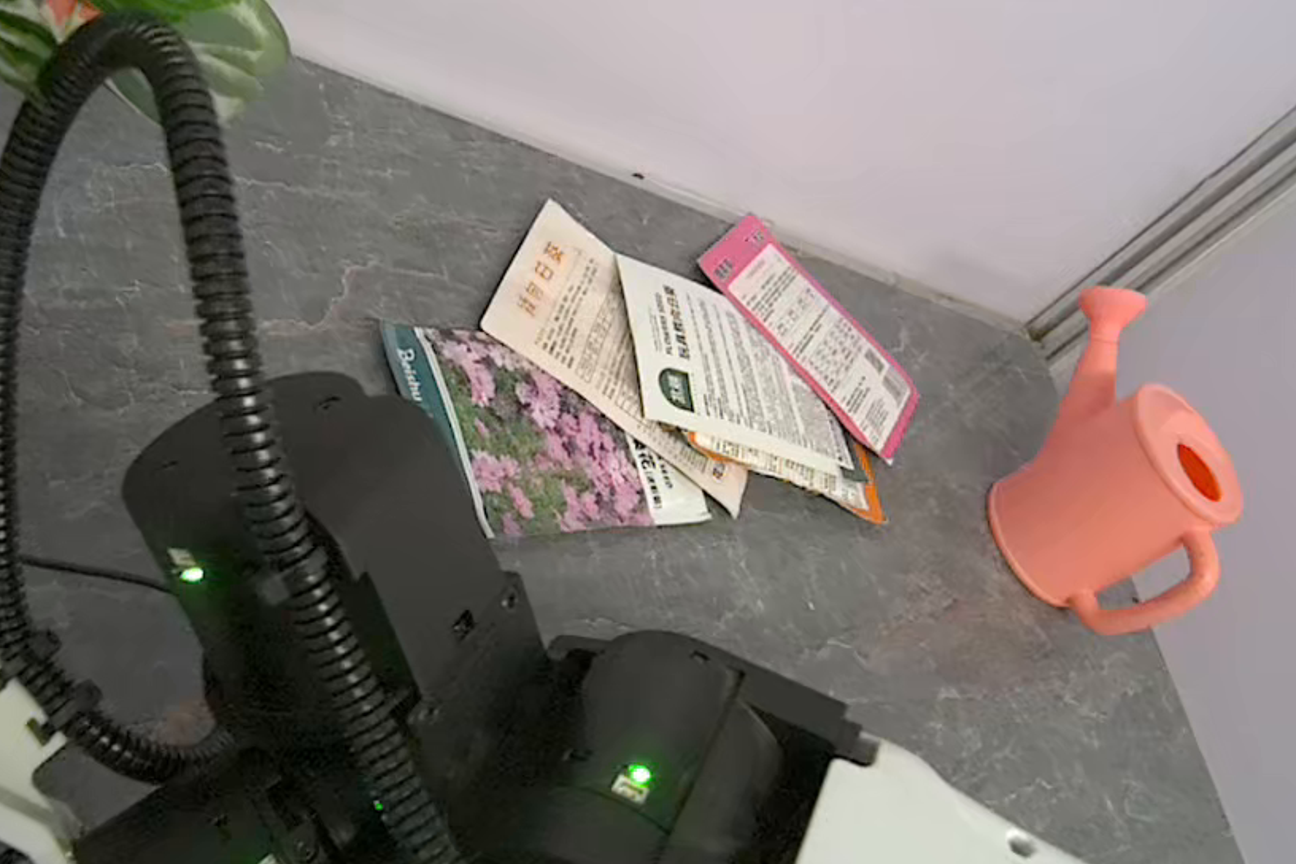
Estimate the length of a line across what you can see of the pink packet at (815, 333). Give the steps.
Real span ≈ 17.2 cm
Opposite edges: (724, 236), (905, 430)
Apparent span = sqrt((905 - 724)^2 + (430 - 236)^2) = 265 px
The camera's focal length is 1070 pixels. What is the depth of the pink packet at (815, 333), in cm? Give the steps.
Distance = focal length * real span / apparent span = 1070 * 17.2 / 265 = 69.4 cm
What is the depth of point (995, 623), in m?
0.69
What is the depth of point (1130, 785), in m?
0.68
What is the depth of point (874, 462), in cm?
69.6
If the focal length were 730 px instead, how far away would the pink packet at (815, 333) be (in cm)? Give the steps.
Distance = focal length * real span / apparent span = 730 * 17.2 / 265 = 47.4 cm
